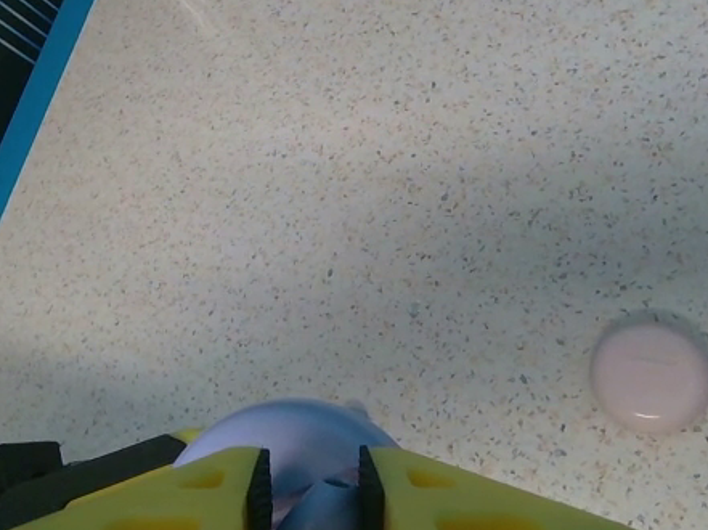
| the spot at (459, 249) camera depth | 37.0 centimetres |
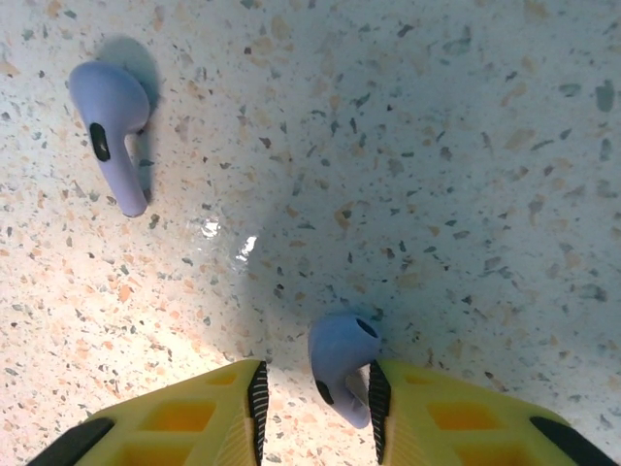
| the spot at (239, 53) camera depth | 7.7 centimetres |
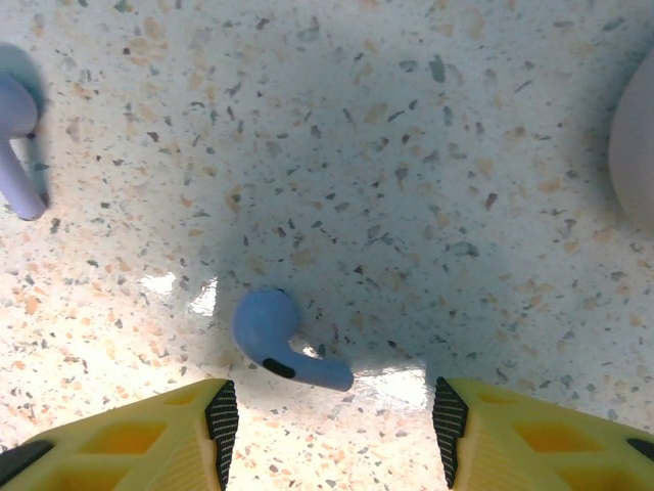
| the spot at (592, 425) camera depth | 6.6 centimetres |
